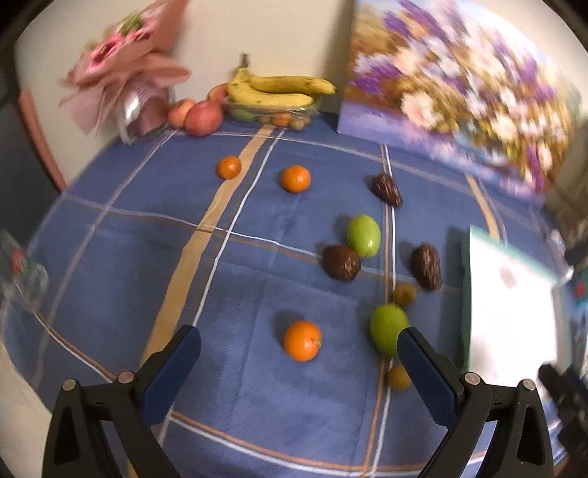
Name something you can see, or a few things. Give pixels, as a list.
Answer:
- pink bouquet [127, 74]

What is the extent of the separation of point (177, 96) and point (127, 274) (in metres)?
0.51

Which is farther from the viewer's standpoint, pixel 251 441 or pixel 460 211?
pixel 460 211

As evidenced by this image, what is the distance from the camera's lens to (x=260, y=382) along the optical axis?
0.592ft

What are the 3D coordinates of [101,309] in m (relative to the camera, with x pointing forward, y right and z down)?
(0.203, -0.229, 0.077)

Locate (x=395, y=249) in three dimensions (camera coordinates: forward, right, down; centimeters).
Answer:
(27.3, 12.5, 1.1)

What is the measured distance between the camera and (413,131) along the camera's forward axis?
1.264 feet

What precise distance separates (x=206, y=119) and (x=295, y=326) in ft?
1.29

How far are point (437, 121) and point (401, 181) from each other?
0.563ft

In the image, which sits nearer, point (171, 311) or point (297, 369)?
point (297, 369)

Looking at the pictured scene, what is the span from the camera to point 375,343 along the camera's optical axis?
7.50 inches

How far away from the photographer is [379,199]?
32.0cm

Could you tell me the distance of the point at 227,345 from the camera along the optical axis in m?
0.20

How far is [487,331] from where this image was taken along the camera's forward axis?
20.5 centimetres

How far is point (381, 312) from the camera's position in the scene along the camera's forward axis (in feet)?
0.65

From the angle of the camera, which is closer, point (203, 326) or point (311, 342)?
point (311, 342)

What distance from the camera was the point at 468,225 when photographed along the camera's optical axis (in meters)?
0.30

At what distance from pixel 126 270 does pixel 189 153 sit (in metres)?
0.24
